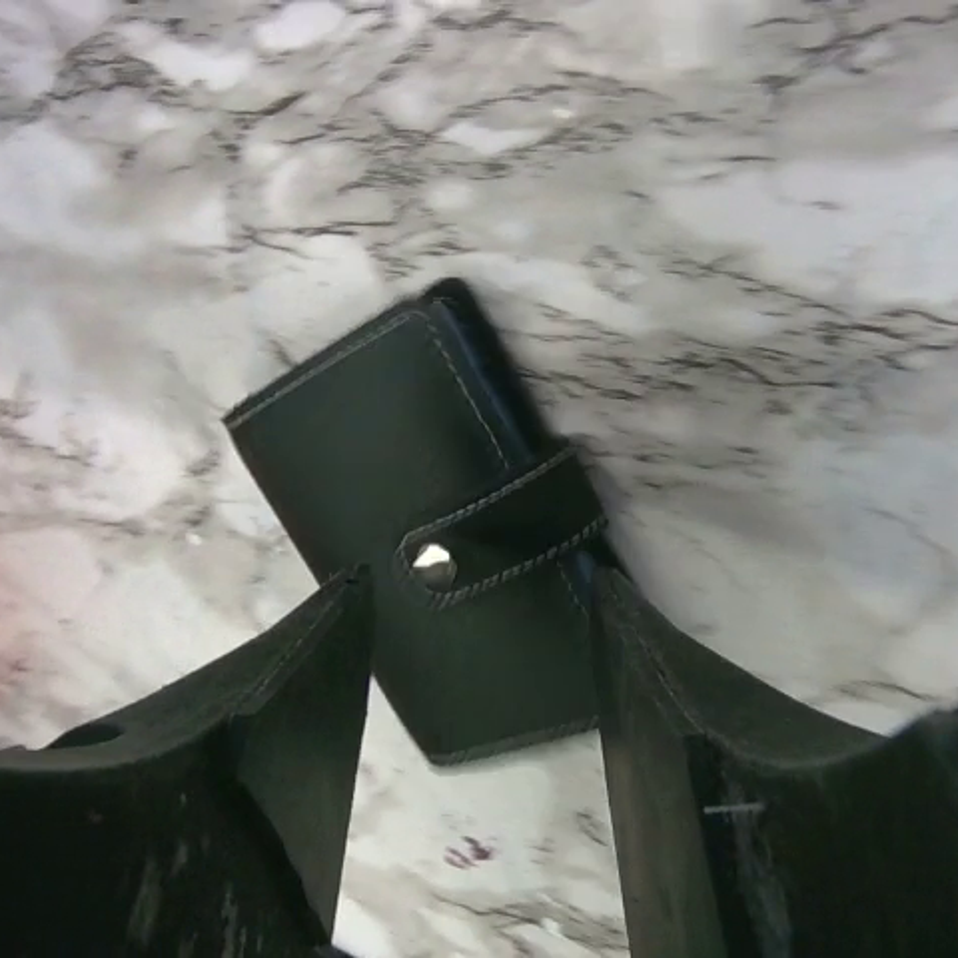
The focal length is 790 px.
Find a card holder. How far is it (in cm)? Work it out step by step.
Location: (400, 454)
Edge pixels: (340, 340), (578, 731)
Span in pixels = √((578 − 340)² + (731 − 340)²) = 458 px
Real span ≈ 10.4 cm
Depth = focal length × real span ÷ span in pixels = 790 × 10.4 ÷ 458 = 17.9 cm
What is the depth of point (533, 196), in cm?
15.7
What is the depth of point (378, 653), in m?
0.195
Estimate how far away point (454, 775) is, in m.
0.237
